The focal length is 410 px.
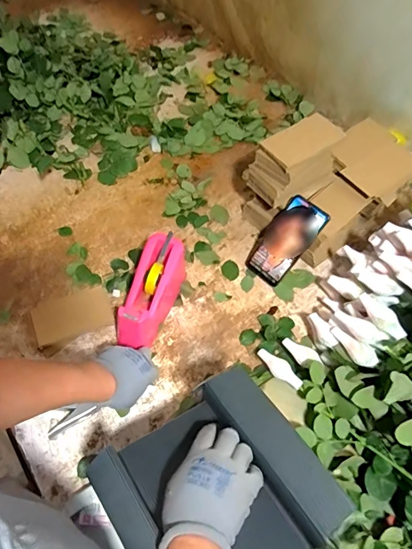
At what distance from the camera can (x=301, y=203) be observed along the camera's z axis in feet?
2.65

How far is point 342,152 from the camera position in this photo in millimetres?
861

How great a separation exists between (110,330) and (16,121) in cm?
54.9

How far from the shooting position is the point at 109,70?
3.464 ft

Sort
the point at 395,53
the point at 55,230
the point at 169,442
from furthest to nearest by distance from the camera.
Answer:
the point at 395,53 > the point at 55,230 > the point at 169,442

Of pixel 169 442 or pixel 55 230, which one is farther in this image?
pixel 55 230

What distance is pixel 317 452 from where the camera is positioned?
617 mm

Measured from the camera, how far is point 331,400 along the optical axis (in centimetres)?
66.4

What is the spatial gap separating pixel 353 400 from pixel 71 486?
1.441ft

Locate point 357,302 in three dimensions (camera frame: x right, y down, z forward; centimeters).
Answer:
(25.1, 5.1, 74.4)

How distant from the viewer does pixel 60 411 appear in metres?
0.65

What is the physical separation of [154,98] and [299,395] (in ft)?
2.79

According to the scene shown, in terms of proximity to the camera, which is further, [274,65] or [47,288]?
[274,65]

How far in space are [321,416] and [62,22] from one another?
1.32 metres

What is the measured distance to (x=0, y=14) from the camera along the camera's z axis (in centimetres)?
120.6

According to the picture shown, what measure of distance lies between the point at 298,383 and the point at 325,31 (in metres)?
0.84

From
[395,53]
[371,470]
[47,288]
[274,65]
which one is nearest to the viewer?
[371,470]

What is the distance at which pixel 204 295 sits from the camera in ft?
2.63

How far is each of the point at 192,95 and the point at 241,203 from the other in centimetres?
39.1

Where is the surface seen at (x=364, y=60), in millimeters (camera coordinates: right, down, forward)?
(345, -476, 1002)

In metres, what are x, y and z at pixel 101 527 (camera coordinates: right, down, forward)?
(-0.151, 0.360, 0.553)

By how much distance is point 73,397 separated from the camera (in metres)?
0.50

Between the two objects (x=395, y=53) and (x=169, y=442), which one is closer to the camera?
(x=169, y=442)
